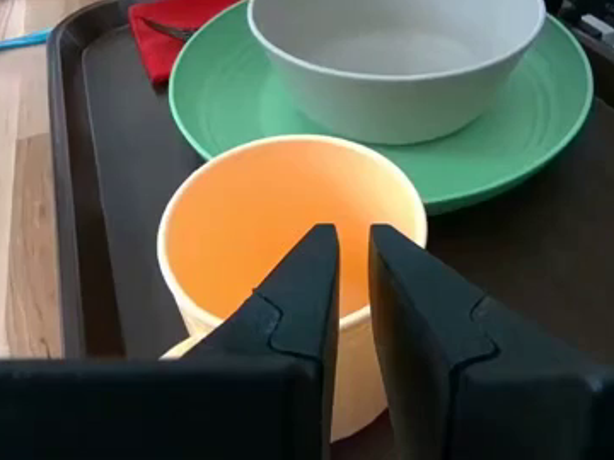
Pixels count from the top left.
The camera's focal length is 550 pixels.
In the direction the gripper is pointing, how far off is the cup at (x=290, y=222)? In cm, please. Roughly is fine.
Approx. 11 cm.
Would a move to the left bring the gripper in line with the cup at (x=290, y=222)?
yes
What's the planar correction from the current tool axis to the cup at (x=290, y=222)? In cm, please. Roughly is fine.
Left: 2 cm, then down: 5 cm.
